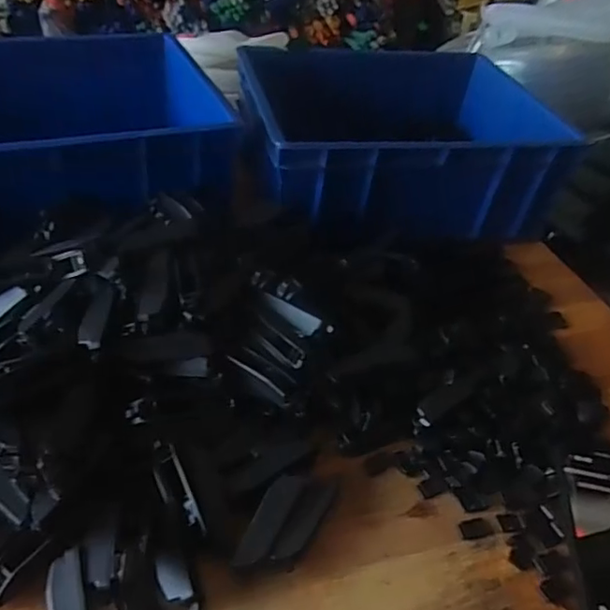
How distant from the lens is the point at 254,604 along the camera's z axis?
32.7 centimetres

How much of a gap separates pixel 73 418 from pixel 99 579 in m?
0.094

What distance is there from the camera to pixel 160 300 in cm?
39.2

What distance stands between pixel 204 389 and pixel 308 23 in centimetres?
171.8

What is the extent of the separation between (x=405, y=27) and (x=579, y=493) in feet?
6.091

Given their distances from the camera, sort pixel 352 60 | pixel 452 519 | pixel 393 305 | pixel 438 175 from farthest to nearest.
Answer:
pixel 352 60 > pixel 438 175 > pixel 393 305 > pixel 452 519

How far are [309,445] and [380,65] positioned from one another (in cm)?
51.4

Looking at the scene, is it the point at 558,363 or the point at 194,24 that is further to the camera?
the point at 194,24

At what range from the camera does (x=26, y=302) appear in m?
0.406

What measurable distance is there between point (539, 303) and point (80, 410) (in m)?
0.439

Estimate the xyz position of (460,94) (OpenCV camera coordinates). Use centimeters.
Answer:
(21.7, -29.4, 77.2)

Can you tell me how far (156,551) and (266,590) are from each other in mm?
70

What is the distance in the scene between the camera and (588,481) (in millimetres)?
399

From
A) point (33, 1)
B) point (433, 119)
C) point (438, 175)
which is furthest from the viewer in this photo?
point (33, 1)

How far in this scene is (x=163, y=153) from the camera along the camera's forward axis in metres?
0.508

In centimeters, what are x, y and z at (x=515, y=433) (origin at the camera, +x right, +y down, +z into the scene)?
(16.1, 9.8, 42.3)

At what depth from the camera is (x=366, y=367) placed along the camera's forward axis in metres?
0.422

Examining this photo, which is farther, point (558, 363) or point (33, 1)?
point (33, 1)

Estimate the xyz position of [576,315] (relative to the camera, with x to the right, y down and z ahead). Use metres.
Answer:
(0.273, 0.011, 0.555)

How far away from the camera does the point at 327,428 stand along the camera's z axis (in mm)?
408

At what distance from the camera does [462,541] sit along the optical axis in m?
0.374

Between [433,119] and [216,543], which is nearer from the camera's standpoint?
[216,543]

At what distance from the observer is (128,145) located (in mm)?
494
